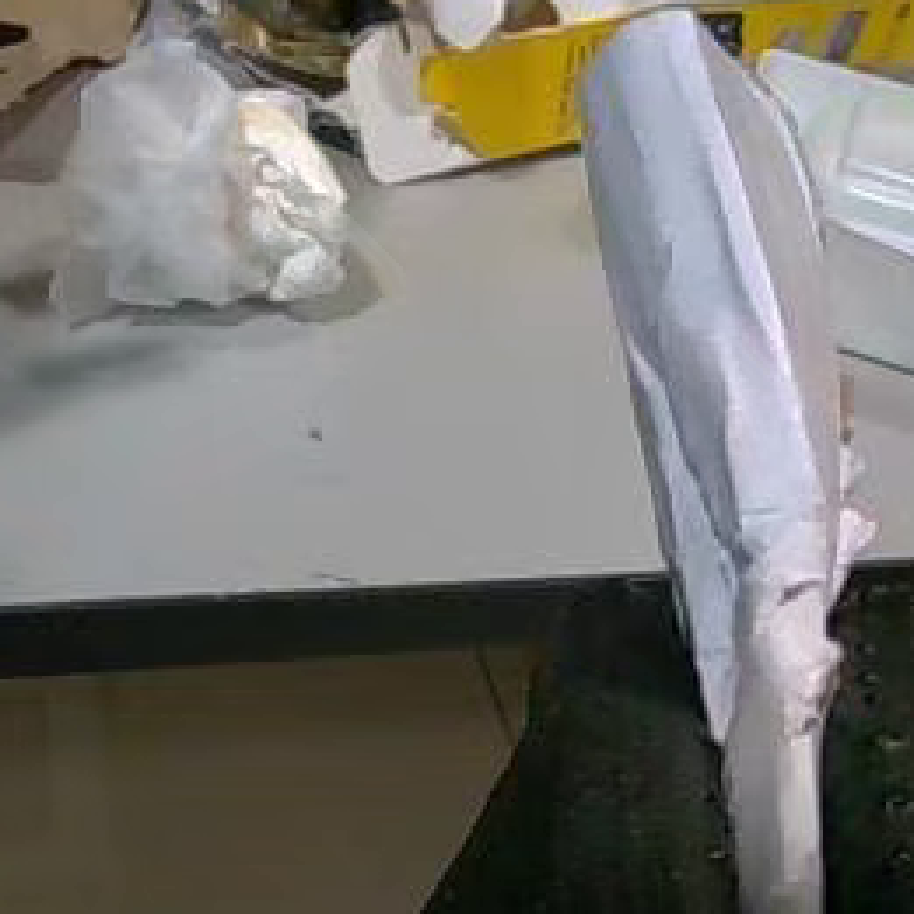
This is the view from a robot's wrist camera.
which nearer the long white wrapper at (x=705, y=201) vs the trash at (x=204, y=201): the long white wrapper
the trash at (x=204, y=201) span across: 4.8 cm
